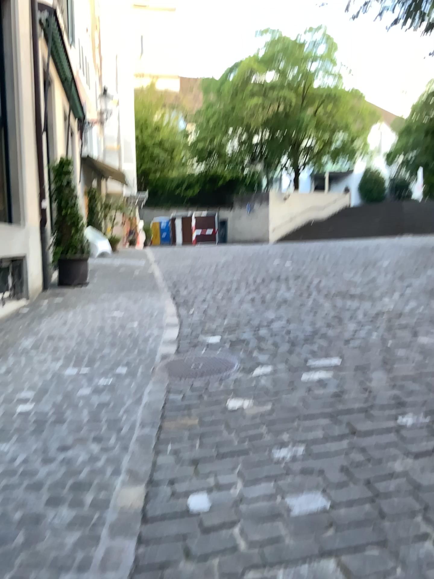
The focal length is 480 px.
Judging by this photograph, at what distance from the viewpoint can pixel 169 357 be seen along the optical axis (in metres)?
4.59

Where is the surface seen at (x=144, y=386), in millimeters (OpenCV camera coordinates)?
(-554, 804, 3725)

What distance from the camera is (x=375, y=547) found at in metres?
1.88

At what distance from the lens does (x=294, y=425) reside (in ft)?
9.71

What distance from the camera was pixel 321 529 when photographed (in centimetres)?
198

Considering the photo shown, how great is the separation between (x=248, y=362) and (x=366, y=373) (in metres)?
1.05

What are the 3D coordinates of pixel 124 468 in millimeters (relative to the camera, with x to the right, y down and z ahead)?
(-478, 964, 2500)

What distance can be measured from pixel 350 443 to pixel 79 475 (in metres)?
1.48

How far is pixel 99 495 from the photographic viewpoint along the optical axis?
2.24 meters

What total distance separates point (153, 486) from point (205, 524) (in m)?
0.40

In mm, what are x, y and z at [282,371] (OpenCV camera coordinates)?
(559, 738, 4035)

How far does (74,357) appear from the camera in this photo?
14.3ft

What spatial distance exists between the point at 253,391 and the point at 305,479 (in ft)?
4.12

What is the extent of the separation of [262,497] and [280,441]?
584 mm

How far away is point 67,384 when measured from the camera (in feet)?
12.1

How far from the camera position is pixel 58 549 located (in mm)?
1879

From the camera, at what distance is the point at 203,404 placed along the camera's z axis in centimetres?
336
